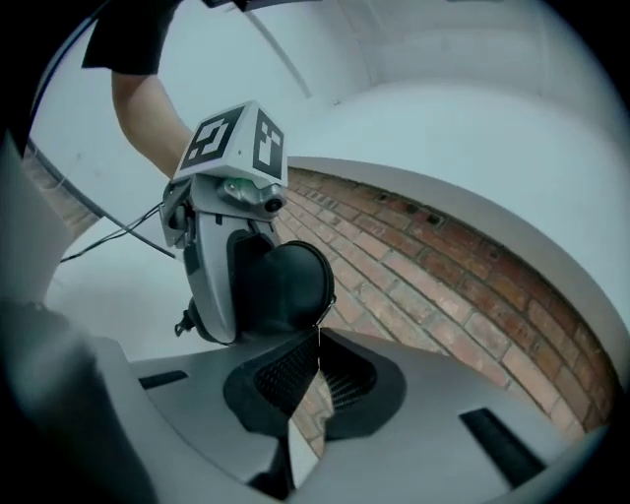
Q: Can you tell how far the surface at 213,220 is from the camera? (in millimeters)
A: 108 millimeters
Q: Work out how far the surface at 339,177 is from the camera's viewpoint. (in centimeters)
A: 69.0 centimeters
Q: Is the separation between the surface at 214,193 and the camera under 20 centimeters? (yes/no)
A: yes
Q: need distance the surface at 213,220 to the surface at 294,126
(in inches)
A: 63.2 inches
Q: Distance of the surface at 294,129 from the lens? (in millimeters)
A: 1187 millimeters
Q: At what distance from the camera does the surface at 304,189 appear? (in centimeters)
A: 79.7 centimeters
